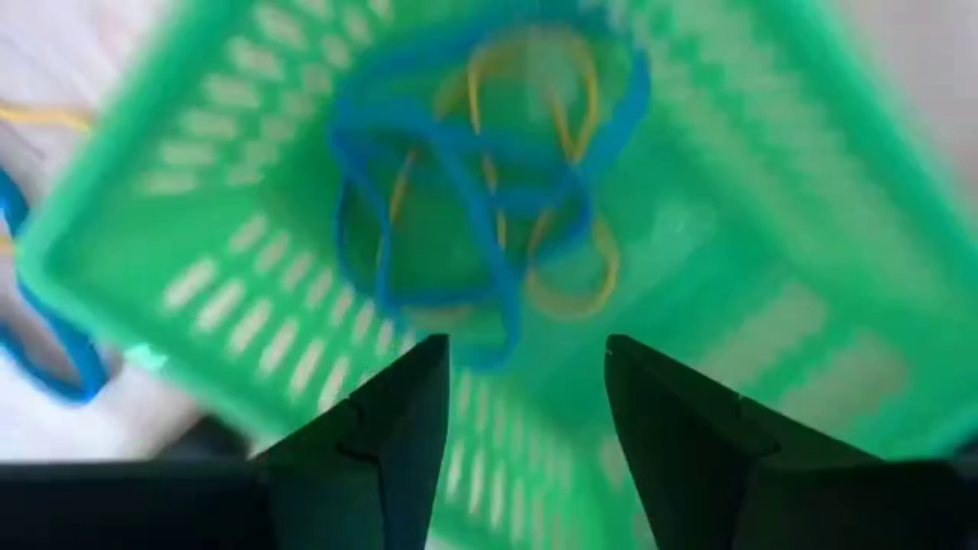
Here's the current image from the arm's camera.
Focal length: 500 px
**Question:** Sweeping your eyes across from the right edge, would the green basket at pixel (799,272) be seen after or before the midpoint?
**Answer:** before

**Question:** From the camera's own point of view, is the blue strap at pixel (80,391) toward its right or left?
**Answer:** left

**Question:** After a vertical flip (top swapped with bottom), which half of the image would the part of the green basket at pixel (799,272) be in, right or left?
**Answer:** right

